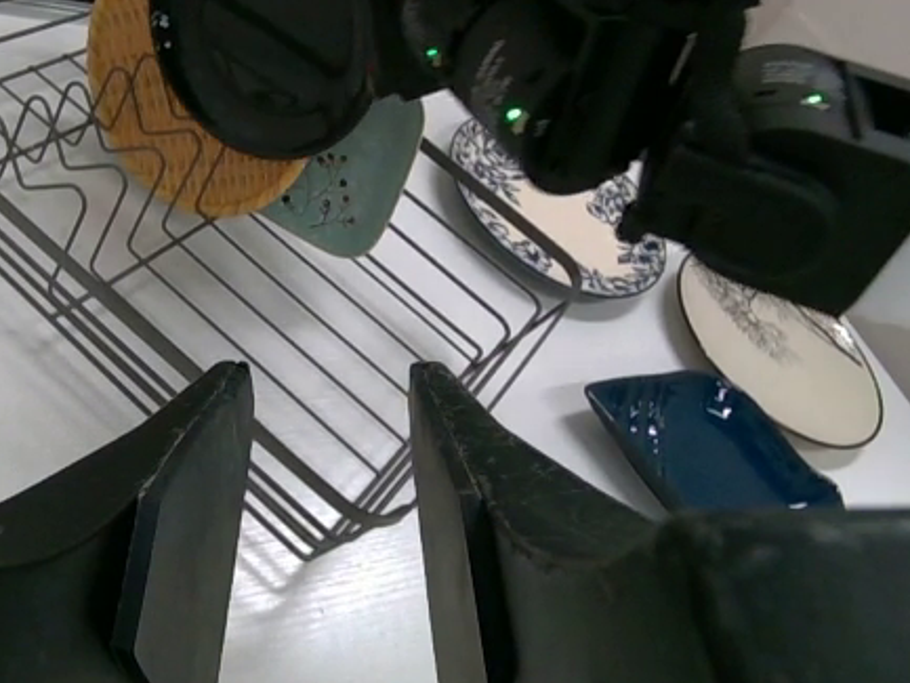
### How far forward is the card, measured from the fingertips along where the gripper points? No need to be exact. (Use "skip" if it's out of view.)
skip

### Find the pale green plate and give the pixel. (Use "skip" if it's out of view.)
(x=349, y=179)

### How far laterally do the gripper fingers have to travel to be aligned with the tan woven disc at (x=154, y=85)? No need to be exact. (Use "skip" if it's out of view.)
12 centimeters left to line up with the tan woven disc at (x=154, y=85).

